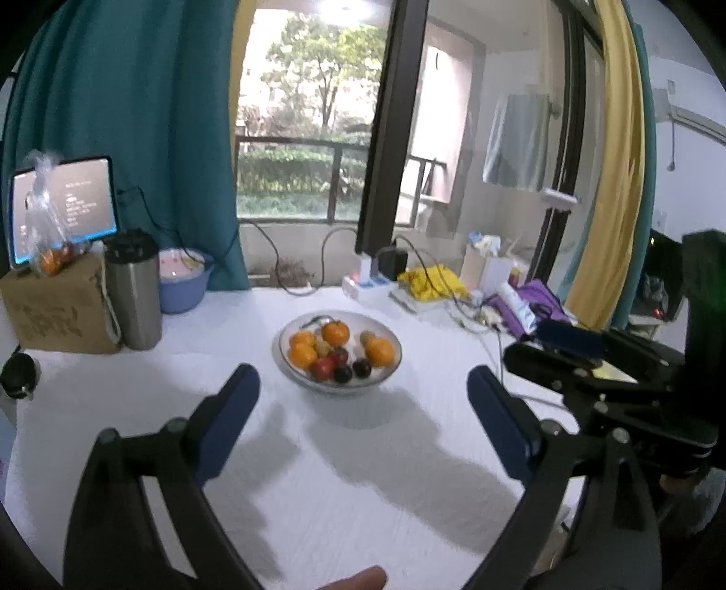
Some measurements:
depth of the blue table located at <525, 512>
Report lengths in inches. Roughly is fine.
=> I can't tell, because I don't see any blue table.
Locate a white bowl and estimate the distance from the camera (inches).
=> <389, 365>, 15 in
Does this frame include the steel tumbler? (Y/N)
=> Y
Which has the larger depth value, the blue bowl or the point at <322, 496>?
=> the blue bowl
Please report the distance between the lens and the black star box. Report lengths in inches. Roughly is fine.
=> This image doesn't seem to have a black star box in it.
